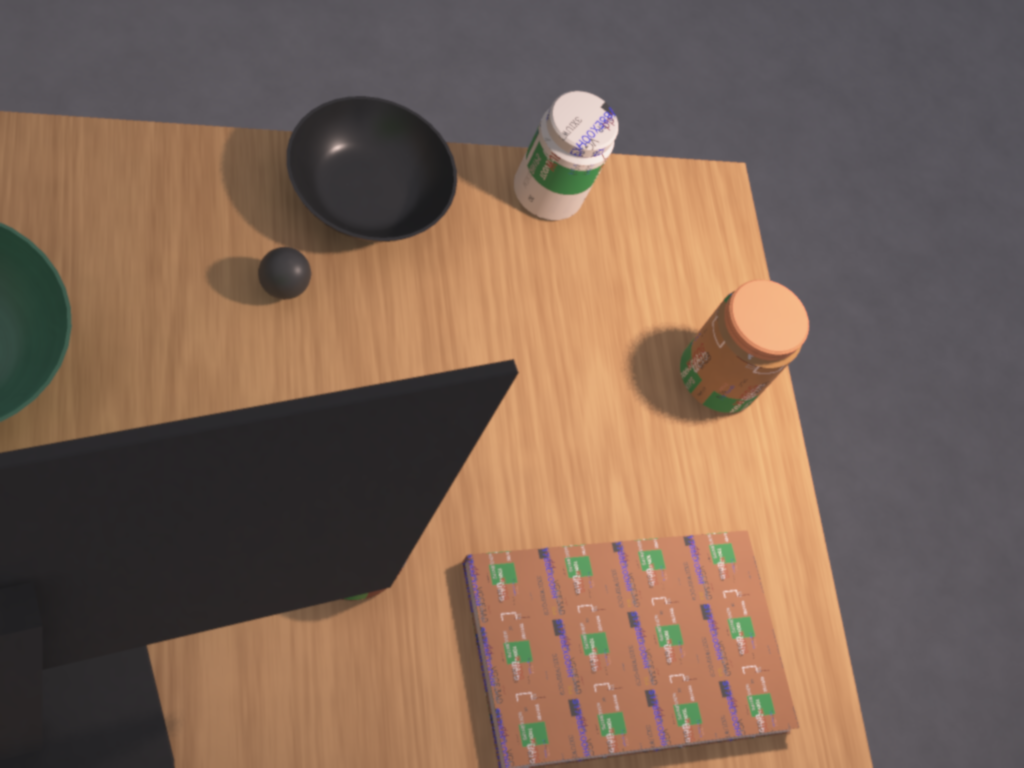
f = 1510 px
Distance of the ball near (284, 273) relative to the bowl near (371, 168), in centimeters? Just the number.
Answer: 16.1
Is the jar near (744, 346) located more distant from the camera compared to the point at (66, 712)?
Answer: Yes
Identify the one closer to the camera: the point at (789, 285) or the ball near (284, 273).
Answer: ball near (284, 273)
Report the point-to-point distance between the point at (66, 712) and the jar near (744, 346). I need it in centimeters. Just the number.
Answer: 58.1
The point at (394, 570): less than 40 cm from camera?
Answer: No
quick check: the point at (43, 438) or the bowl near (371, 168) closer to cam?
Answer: point at (43, 438)
